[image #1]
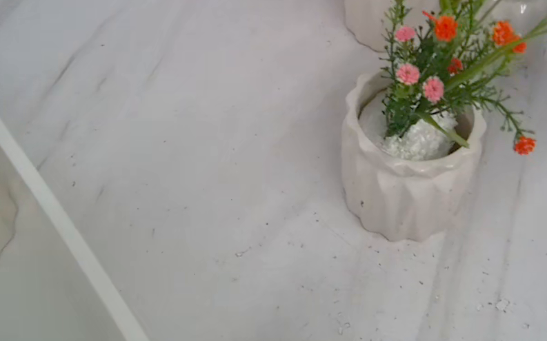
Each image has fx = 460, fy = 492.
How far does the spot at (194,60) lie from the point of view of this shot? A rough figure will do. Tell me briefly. Around 414 mm.
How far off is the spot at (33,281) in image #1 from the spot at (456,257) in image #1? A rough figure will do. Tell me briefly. That's roughly 268 mm.
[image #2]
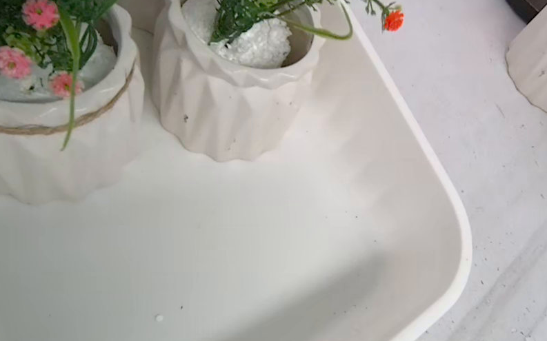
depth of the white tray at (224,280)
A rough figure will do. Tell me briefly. Somewhere near 279 mm.
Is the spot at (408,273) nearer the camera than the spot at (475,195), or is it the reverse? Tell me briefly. The spot at (408,273) is nearer the lens.
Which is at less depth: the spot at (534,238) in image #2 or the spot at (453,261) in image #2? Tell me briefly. That would be the spot at (453,261) in image #2.
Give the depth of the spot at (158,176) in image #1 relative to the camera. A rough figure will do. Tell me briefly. 355 mm or so.
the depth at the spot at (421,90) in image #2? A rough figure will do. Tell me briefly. Close to 390 mm.
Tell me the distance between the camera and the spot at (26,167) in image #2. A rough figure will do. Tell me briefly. It's 233 mm away.
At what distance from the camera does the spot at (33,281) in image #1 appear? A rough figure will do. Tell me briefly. 323 mm, roughly.
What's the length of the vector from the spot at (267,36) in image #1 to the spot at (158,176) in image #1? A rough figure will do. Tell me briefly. Looks like 153 mm.
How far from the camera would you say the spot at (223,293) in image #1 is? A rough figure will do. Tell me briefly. It's about 304 mm away.
